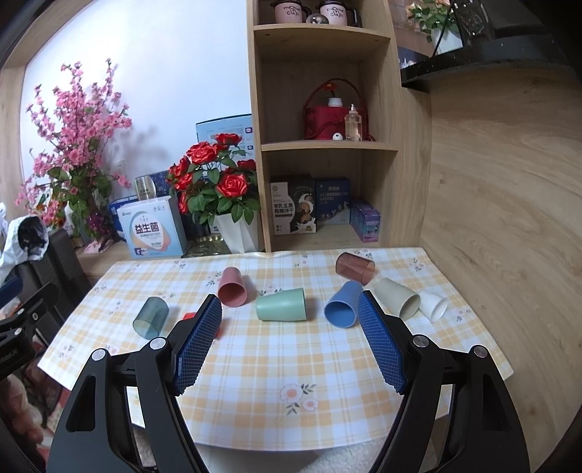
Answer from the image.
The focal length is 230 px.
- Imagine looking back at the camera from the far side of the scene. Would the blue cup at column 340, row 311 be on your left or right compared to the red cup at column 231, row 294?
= left
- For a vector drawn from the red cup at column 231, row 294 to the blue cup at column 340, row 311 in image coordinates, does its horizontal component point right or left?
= right
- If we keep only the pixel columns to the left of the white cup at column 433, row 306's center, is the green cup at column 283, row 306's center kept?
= yes
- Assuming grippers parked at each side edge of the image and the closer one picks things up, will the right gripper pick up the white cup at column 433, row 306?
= yes
